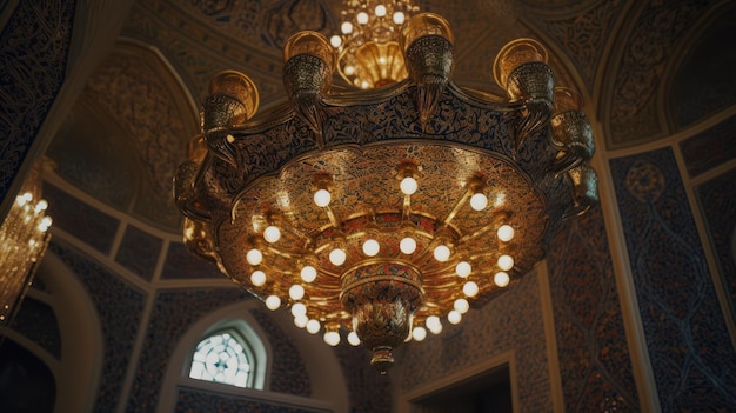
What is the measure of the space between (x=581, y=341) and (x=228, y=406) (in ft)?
10.1

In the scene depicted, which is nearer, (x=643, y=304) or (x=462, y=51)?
(x=643, y=304)

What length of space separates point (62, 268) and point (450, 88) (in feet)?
12.7

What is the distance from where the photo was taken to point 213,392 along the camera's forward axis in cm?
520

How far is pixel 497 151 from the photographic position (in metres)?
2.54

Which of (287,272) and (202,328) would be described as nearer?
(287,272)

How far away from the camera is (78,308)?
15.9 ft

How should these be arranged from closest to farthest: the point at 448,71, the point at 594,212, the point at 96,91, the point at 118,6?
1. the point at 448,71
2. the point at 118,6
3. the point at 594,212
4. the point at 96,91

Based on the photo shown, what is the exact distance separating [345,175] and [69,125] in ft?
12.3

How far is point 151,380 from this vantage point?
4922 mm

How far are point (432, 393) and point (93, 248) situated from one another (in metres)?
3.37

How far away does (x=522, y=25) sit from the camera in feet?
17.1

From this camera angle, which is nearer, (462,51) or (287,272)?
(287,272)

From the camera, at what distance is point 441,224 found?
2902 millimetres

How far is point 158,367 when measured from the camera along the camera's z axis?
501 centimetres

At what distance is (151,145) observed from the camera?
18.8 ft

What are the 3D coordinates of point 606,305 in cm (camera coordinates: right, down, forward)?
(165, 68, 405)

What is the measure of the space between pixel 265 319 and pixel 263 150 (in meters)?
3.63

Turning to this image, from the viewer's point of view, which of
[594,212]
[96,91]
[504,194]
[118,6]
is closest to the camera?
[504,194]

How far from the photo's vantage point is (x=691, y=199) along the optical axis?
4098 millimetres

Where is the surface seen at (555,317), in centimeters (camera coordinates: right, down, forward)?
(144, 85, 448)

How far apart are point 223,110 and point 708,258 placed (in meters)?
3.24

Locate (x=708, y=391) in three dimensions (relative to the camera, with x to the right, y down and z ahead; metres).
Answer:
(2.00, 1.08, 3.43)
